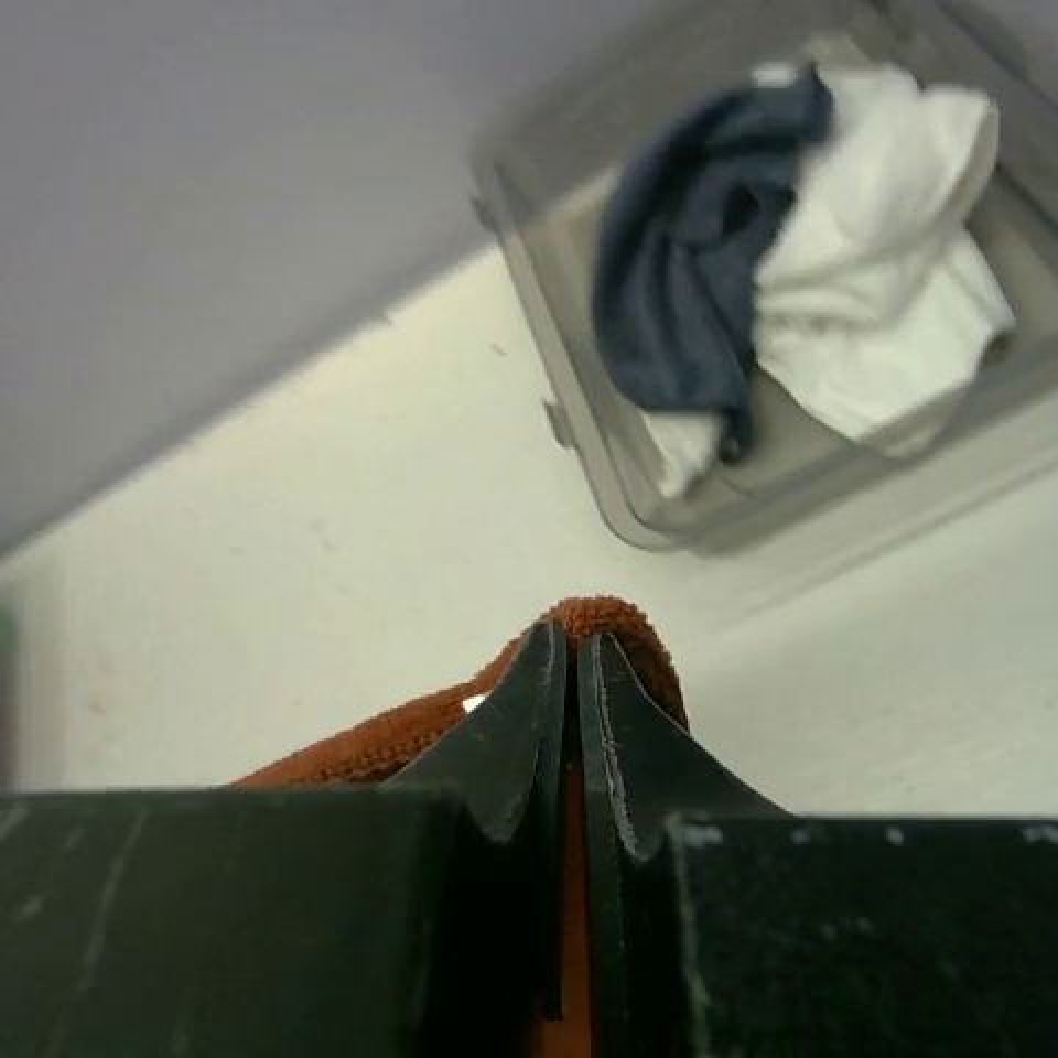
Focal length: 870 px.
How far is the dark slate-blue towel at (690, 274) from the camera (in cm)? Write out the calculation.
Real span: about 21.0 cm
Edge pixels: (658, 409), (735, 90)
Apparent span = sqrt((735 - 658)^2 + (409 - 90)^2) = 328 px
Depth = focal length * real span / apparent span = 870 * 21.0 / 328 = 55.7 cm
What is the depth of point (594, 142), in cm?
68.8
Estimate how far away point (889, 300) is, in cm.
50.9
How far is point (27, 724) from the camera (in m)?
0.776
